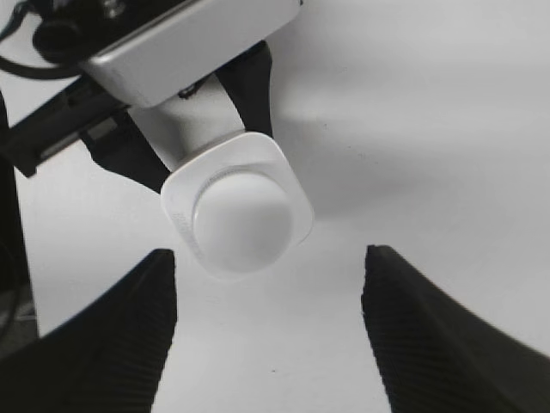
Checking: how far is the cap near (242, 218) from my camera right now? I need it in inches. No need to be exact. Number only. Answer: 6
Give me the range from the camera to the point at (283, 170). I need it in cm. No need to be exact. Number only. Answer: 19
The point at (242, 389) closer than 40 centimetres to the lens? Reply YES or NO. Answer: YES.
